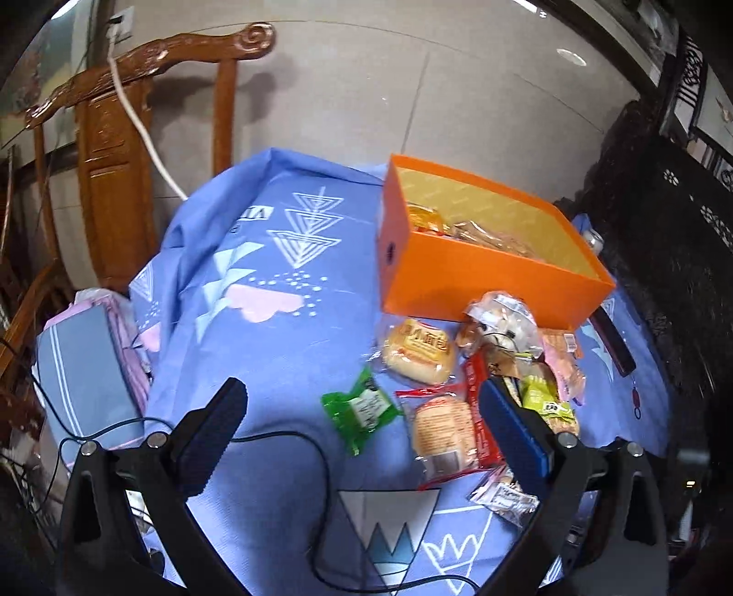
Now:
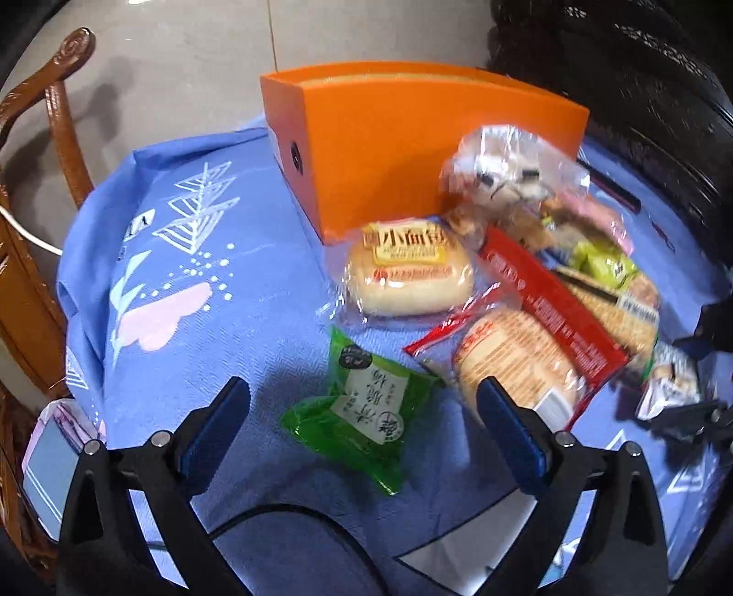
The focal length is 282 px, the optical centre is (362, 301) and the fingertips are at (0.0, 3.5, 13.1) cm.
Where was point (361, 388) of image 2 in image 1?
[367, 399]
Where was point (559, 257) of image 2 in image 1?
[516, 382]
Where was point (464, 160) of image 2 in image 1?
[477, 309]
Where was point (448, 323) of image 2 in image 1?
[424, 391]
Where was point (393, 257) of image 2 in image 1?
[413, 345]
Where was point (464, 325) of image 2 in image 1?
[431, 395]
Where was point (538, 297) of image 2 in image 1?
[478, 400]
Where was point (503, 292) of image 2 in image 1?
[462, 388]
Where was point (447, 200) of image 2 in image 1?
[468, 317]
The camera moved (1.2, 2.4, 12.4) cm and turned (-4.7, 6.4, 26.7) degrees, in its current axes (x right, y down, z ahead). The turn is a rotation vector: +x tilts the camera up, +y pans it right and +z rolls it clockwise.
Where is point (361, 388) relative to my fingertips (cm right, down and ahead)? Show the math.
Match in image 1: (367, 399)
Lens distortion: too large to triangulate
Estimated depth ≈ 10.5 cm
Right of the camera ≈ 0.0 cm
Down from the camera ≈ 3.4 cm
From the fingertips = (right, down, depth) - fingertips = (0.0, 3.4, 10.5) - (0.0, 3.5, 13.1) = (0.0, -0.1, -2.6) cm
Between the fingers? yes
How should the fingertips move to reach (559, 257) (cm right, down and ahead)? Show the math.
Match in image 1: (516, 382)
Lens distortion: large, but it has little effect on this depth
Without the rotation = (516, 382) rotated by (4.7, -6.4, -26.7) degrees = (490, 289)
Disparity in x = 490 - 559 = -69 px
Pixels from centre = 490 - 362 = 128 px
Depth = (focal length · move right - pixels from centre · move ahead) / disparity = (282 · 1.2 - 128 · 12.4) / (-69) = (338.4 - 1587.2) / (-69) = -1248.8 / (-69) = 18.1 cm
Right of the camera ≈ 15.5 cm
Down from the camera ≈ -3.5 cm
From the fingertips = (right, down, depth) - fingertips = (15.5, -3.5, 18.1) - (0.0, 3.5, 13.1) = (15.5, -7.0, 5.0) cm
Between the fingers? no
